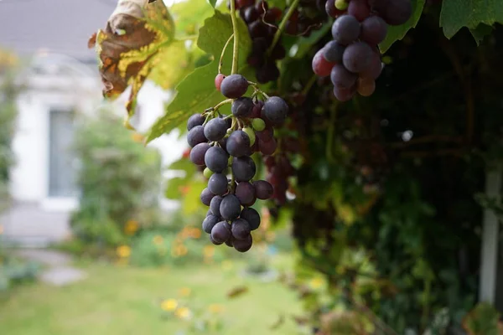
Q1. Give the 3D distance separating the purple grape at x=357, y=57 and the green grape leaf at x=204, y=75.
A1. 0.180 metres

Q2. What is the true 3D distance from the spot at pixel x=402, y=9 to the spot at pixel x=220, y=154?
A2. 0.144 metres

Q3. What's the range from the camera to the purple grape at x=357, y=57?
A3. 0.408 metres

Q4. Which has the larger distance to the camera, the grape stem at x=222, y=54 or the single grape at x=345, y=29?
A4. the grape stem

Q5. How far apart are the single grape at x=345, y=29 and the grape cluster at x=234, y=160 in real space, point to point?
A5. 0.114 metres

